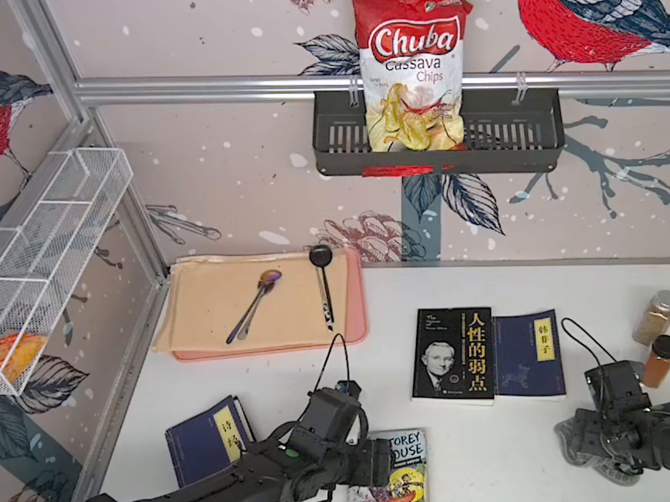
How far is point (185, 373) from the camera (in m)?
1.06
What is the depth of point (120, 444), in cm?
96.5
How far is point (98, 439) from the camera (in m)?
1.03
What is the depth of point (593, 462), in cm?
89.9
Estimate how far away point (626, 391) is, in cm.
74.9
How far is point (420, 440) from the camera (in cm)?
93.1
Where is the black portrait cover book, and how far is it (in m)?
(455, 346), 1.068 m
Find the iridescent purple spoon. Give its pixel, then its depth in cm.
(239, 330), 111.8 cm
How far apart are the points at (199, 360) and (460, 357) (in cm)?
49.7
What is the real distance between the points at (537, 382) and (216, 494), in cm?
65.0
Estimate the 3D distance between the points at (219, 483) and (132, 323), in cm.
76.1
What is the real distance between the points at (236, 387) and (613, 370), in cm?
65.7
